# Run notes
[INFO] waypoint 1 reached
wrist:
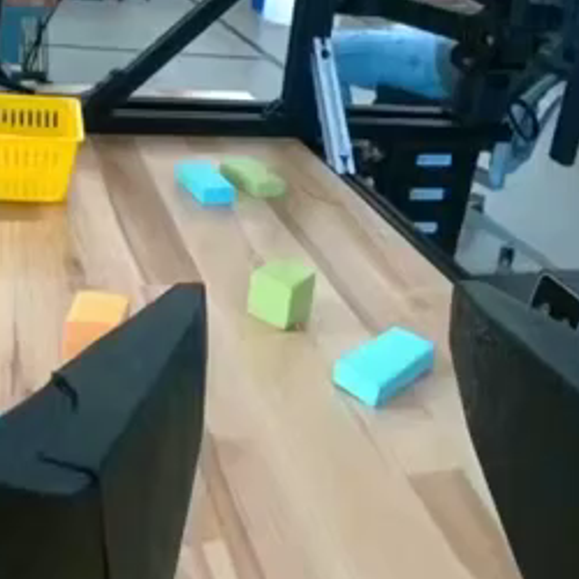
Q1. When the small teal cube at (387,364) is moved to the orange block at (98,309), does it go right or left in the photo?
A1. left

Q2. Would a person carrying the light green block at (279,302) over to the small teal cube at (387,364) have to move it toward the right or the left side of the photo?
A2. right

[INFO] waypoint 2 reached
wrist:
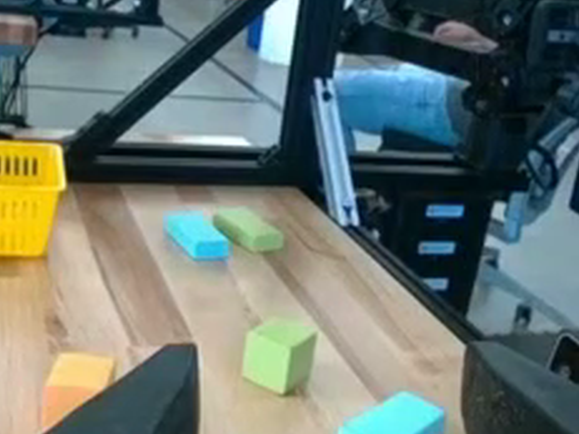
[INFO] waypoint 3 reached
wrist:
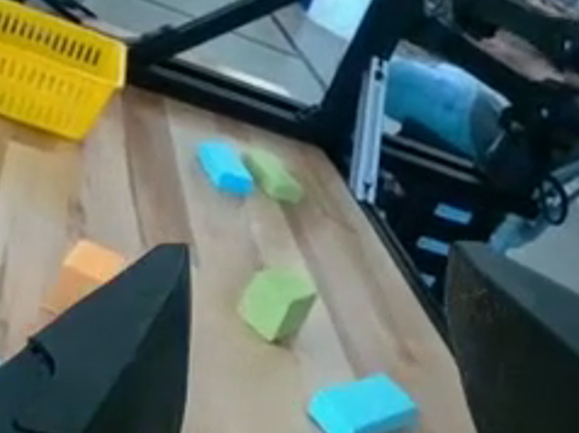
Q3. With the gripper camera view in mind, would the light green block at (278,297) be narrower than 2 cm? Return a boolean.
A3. false

